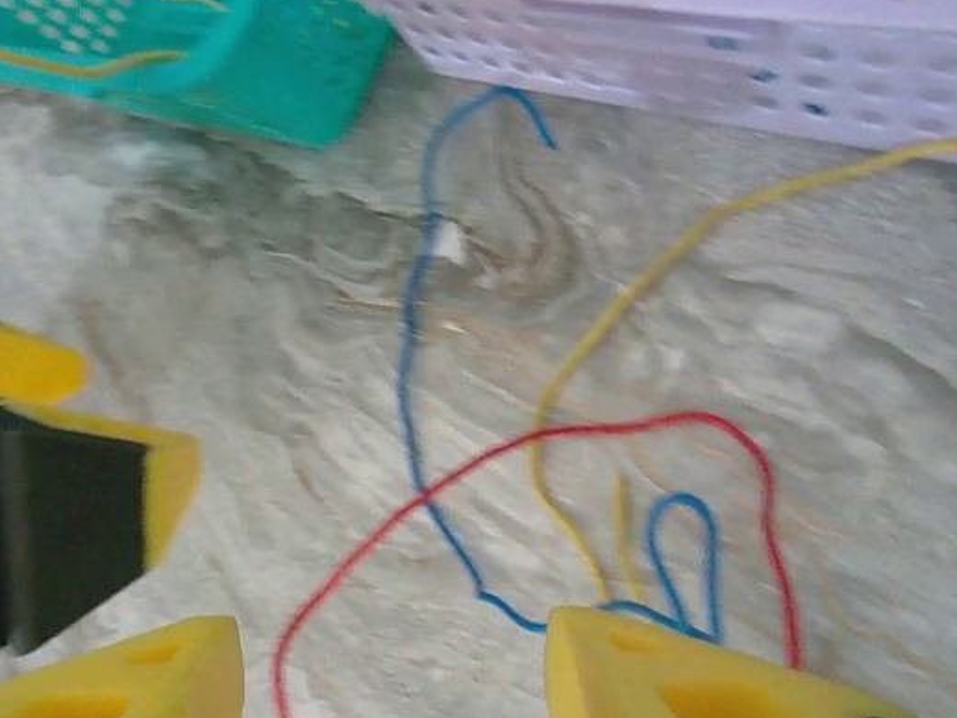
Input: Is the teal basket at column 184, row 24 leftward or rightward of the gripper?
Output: left
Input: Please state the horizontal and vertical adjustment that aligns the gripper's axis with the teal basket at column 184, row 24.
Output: 119 mm to the left, then 77 mm up
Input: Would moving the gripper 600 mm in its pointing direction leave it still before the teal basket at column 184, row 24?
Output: no
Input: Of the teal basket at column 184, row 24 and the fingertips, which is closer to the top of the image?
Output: the teal basket at column 184, row 24
